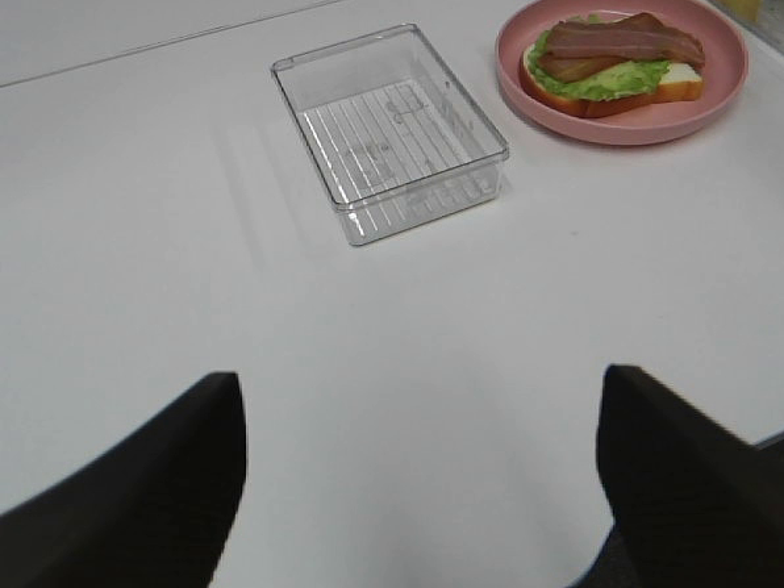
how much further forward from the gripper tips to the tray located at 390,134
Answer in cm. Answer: 44.8 cm.
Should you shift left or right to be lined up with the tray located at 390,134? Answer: Left, no doubt.
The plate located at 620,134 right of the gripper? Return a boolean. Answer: True
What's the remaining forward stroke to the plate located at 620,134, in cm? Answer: About 39.7 cm, forward only.
